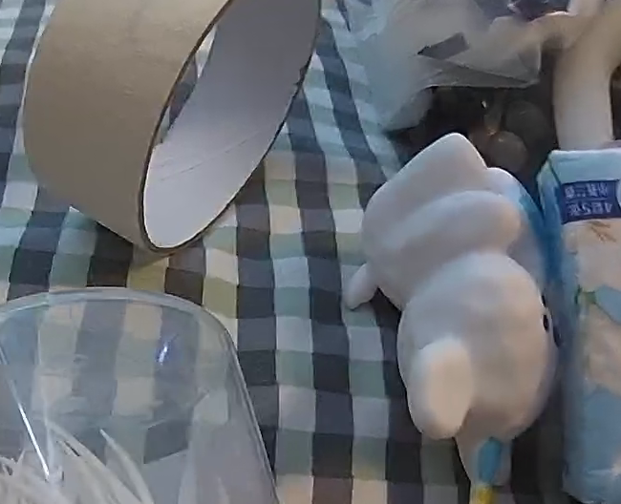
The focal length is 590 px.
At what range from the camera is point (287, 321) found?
0.469ft

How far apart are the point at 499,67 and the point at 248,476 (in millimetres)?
124

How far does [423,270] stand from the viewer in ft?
0.42

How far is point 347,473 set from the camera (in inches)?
4.84

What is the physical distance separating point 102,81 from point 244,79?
0.08 meters

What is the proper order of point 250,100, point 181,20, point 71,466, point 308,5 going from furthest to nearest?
point 250,100 > point 308,5 > point 181,20 > point 71,466

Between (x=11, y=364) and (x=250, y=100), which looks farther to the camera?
(x=250, y=100)

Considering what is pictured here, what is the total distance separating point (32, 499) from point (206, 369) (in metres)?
0.04

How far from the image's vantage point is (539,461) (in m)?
0.14

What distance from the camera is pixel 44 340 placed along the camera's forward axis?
0.09m

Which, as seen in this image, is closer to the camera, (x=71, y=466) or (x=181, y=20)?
(x=71, y=466)

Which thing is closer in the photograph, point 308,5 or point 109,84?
point 109,84

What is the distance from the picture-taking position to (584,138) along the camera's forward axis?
0.15 meters

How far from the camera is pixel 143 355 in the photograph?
9.0 cm

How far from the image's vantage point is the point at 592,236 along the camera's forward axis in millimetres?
114

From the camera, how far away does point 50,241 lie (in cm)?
13.6

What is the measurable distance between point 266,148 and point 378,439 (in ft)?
0.30

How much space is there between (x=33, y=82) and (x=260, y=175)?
0.08 metres

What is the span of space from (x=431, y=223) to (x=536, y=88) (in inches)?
2.65

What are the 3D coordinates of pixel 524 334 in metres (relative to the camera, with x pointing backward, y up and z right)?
(-0.112, -0.013, 0.043)

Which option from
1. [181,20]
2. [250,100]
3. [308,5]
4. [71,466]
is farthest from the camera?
[250,100]

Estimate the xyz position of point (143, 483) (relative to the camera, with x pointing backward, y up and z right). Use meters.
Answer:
(-0.076, -0.033, -0.023)

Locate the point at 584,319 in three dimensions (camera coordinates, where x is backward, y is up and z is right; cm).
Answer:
(-11.2, -0.9, 5.7)
